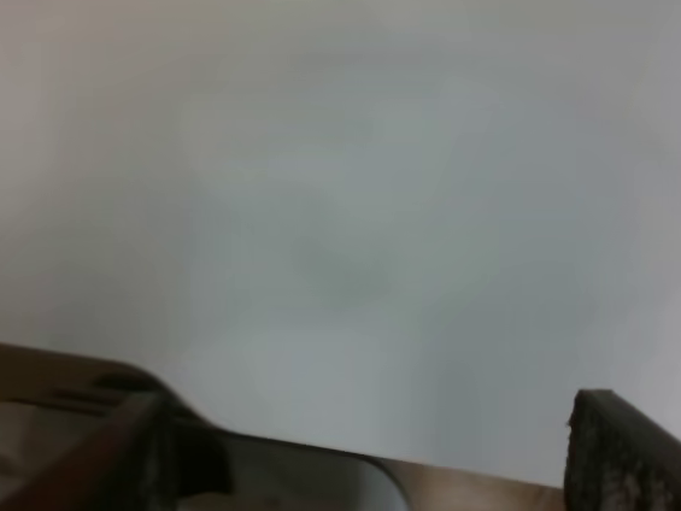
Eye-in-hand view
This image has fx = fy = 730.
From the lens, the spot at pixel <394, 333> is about 32.4 centimetres away.
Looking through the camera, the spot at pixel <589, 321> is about 31.3 centimetres away.
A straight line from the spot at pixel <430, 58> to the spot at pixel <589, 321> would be 13.2 centimetres long.
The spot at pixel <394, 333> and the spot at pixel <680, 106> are 15.2 centimetres apart.
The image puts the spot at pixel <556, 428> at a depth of 31.6 centimetres.
